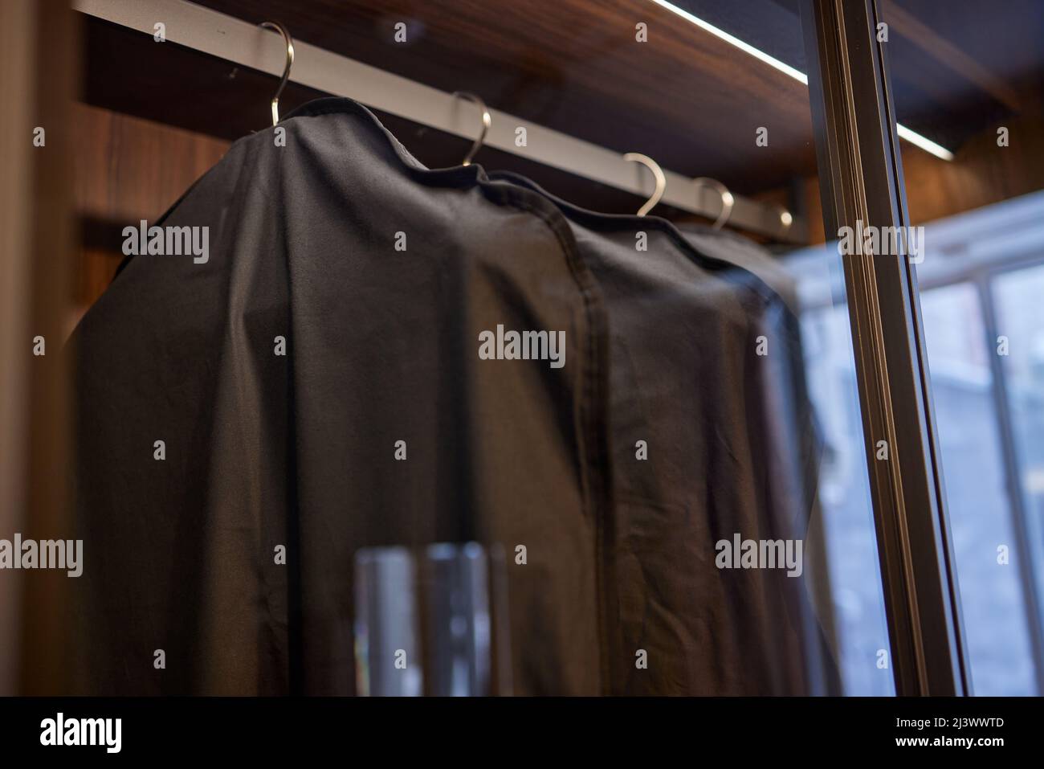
[request] If you measured the metal hanger hook at <285, 68> with a tape, what would you get along its longest side?
A. 13.2cm
B. 7.0cm
[reply] B
